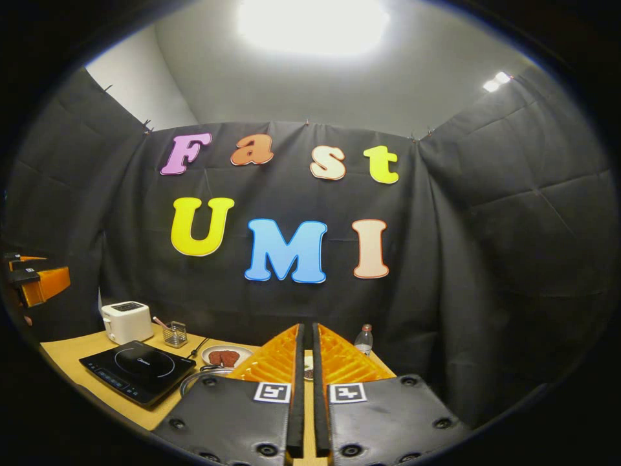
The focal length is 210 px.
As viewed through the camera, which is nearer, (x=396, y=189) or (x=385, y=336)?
(x=385, y=336)

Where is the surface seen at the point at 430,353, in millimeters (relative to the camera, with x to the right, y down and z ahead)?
(614, 687, 758)

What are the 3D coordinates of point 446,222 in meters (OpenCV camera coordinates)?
(0.660, -0.059, 0.853)

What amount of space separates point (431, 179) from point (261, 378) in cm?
125.7

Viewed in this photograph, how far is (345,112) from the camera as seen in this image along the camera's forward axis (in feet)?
6.87

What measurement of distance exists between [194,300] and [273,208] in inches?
24.87

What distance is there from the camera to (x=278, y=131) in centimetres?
112.6

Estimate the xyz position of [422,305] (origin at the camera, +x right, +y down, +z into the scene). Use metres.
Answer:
(0.530, 0.384, 0.828)

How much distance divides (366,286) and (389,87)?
7.243 ft

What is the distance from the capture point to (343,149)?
110.8 centimetres

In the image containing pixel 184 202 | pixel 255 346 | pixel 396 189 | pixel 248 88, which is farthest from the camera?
pixel 248 88

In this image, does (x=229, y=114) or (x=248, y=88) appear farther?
(x=229, y=114)

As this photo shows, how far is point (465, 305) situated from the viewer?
0.63 m

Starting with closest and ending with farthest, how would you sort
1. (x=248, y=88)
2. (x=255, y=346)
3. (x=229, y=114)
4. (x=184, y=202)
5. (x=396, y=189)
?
(x=255, y=346)
(x=184, y=202)
(x=396, y=189)
(x=248, y=88)
(x=229, y=114)

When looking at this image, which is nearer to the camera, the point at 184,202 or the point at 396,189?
the point at 184,202

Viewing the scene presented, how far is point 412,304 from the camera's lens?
2.757 feet

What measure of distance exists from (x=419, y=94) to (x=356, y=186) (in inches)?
71.40

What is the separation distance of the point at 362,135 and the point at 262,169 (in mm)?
674

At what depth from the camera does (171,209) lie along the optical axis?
0.90m

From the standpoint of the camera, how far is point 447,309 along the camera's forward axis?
0.70 m

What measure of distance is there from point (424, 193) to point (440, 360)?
97.0 centimetres

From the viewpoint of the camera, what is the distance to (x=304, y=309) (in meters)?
0.86

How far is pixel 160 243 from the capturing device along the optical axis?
85.2 centimetres
